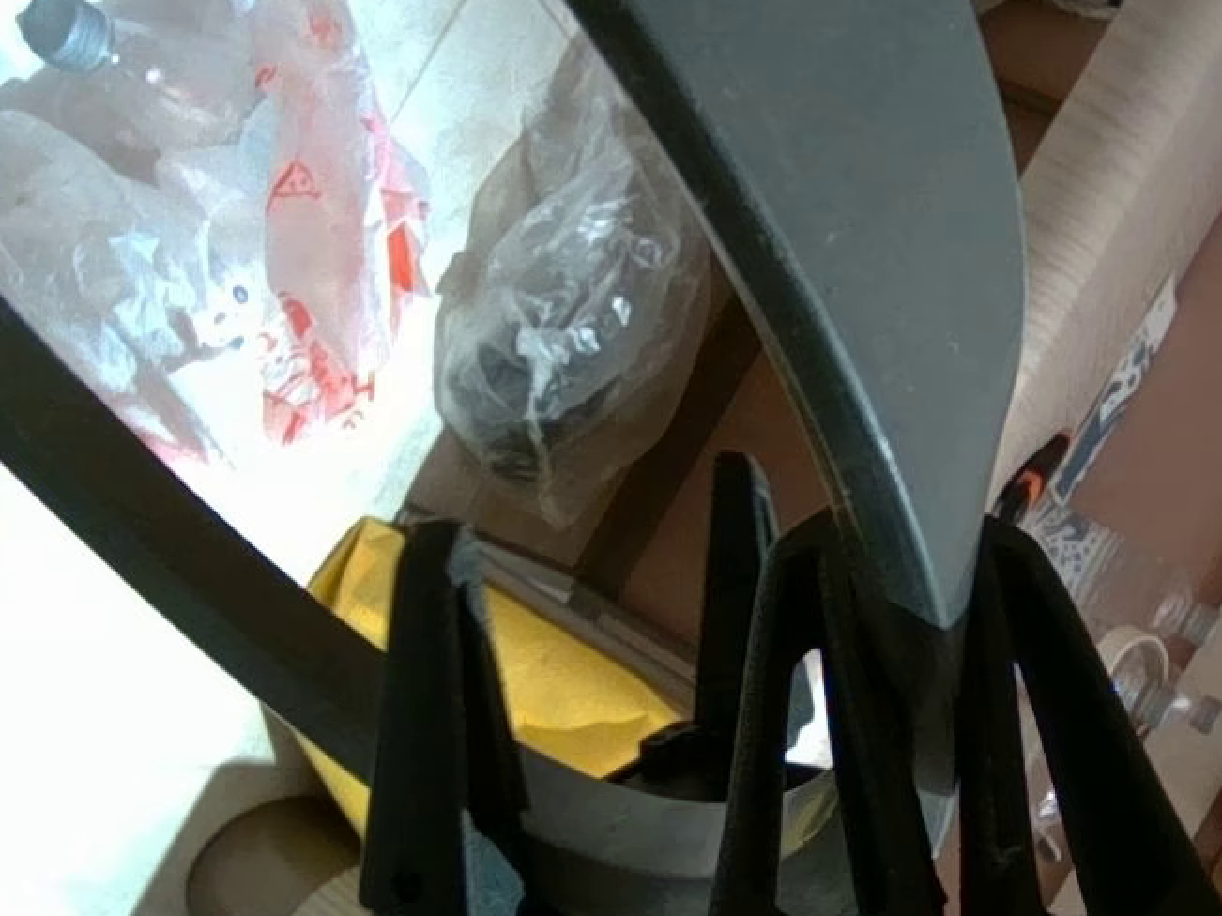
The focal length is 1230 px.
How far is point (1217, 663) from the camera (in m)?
1.036
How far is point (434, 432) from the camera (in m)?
0.915
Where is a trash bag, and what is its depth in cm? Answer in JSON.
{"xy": [575, 290], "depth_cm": 81.6}
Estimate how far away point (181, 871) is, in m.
0.920
